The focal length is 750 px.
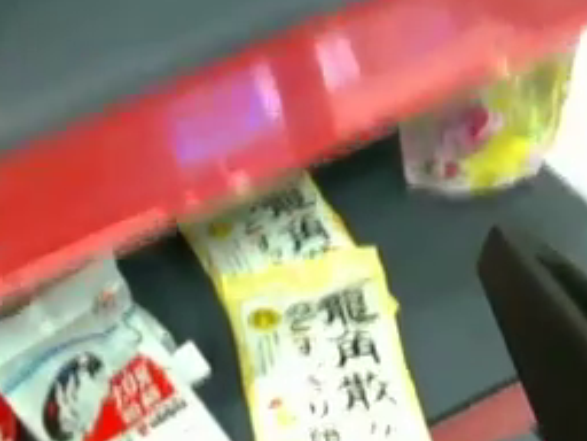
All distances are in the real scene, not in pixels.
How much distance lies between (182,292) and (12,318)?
0.509 feet

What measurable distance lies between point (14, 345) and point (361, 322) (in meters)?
0.28

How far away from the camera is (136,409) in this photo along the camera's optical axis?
556 millimetres

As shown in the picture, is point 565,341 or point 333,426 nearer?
point 565,341

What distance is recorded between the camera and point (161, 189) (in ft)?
0.78

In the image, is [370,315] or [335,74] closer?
[335,74]

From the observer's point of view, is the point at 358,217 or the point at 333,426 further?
the point at 358,217

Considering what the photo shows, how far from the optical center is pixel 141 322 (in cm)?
59.4

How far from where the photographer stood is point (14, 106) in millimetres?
216

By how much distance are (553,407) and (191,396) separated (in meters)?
0.49

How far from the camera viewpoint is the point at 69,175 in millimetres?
222

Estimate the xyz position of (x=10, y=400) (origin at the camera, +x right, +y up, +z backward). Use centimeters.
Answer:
(-22.0, -14.1, -55.1)

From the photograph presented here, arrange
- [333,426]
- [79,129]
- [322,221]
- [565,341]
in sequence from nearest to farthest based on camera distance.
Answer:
[565,341], [79,129], [333,426], [322,221]

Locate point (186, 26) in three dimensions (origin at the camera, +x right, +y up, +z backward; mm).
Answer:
(-33, 59, -232)

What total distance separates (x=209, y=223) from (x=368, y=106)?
1.487 feet

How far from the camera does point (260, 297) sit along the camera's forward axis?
25.27 inches

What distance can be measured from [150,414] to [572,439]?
486 millimetres

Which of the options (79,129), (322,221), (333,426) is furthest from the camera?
(322,221)

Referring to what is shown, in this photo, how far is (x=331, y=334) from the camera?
24.16 inches

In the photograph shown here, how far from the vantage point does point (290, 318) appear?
625 millimetres

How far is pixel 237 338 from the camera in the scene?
620 mm

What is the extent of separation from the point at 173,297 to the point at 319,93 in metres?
0.45

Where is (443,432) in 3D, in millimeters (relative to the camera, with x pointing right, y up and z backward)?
(111, -163, -596)
